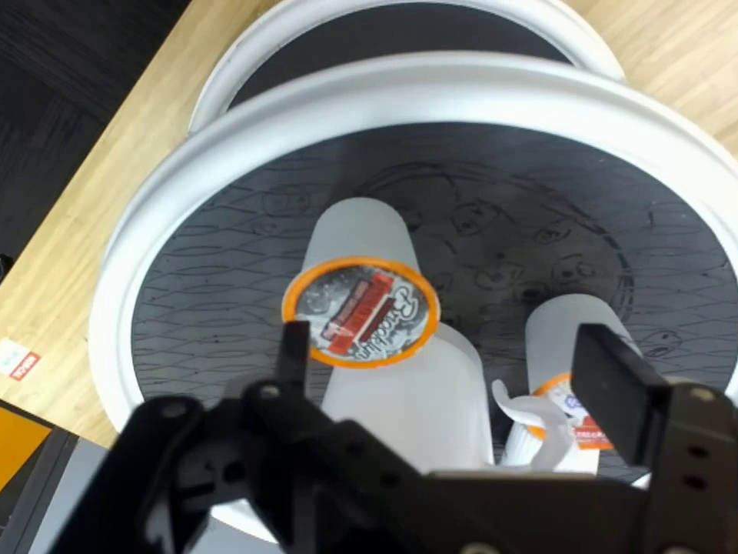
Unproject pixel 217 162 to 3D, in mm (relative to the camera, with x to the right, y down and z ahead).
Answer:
(-52, -39, 192)

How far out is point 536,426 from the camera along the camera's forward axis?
22.7 centimetres

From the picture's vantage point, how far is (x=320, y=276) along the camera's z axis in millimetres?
182

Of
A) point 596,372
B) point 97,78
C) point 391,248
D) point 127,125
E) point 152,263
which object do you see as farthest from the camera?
point 97,78

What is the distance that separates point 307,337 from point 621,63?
30.9cm

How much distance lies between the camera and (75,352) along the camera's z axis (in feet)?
1.72

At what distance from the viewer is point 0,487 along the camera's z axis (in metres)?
2.43

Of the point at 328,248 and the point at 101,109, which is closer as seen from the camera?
the point at 328,248

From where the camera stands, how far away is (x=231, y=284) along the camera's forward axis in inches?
9.16

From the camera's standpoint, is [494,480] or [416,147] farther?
[416,147]

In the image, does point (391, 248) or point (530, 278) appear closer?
point (391, 248)

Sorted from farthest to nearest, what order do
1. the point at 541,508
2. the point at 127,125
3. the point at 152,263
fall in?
the point at 127,125 → the point at 152,263 → the point at 541,508

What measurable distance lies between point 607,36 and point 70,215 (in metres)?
0.40

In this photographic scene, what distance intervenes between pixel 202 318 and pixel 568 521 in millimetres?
190

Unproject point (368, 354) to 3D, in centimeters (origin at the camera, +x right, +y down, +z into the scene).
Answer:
(0.0, 2.7, 19.6)

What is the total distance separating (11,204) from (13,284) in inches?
47.17

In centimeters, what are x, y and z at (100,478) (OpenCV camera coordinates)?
(-4.4, 3.3, 9.0)

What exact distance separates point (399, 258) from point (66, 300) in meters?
0.41

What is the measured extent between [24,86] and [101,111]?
16.9cm

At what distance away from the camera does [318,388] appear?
274mm

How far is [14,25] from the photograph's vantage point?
3.822 ft

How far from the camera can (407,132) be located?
18.9 cm

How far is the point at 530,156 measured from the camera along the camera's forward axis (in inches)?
7.70
